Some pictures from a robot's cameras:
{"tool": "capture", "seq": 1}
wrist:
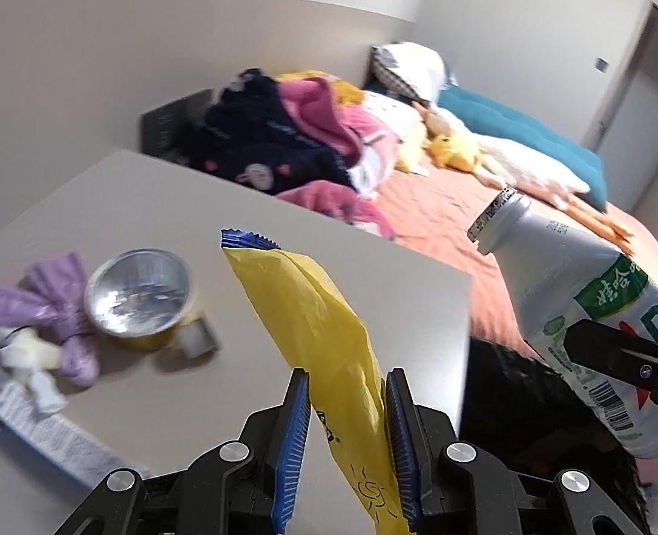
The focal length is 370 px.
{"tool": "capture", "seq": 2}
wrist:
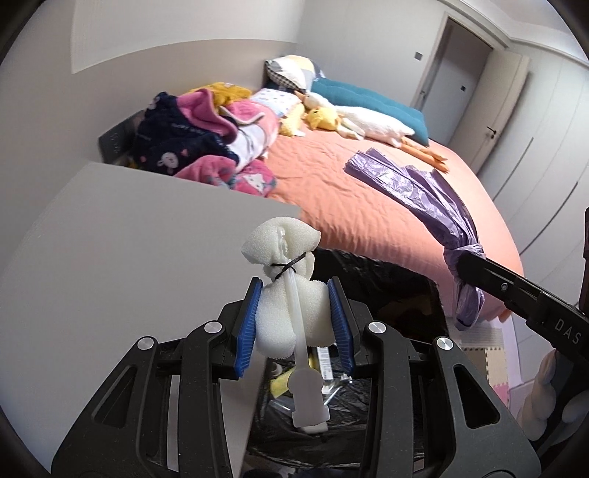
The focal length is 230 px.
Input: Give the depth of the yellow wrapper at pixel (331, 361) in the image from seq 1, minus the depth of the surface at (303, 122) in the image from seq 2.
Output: -1166 mm
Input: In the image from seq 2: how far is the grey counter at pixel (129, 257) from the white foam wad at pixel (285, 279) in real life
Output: 242 mm
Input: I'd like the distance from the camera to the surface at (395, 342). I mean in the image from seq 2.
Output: 67 mm
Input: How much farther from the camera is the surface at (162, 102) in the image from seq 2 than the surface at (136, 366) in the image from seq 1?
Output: 163 mm
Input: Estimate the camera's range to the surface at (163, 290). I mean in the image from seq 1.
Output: 265 mm
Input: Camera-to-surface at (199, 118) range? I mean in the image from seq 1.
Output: 592 mm
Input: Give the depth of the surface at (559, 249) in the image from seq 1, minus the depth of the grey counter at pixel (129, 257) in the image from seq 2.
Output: -111 mm
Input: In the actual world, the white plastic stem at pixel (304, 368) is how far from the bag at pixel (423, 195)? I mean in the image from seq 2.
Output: 122 mm
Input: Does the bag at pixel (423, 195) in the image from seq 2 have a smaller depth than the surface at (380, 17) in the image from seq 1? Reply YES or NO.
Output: YES
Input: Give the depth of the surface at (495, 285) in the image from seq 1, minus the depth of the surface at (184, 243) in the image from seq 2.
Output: 616 mm
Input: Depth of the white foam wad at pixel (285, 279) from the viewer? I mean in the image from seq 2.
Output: 108 mm
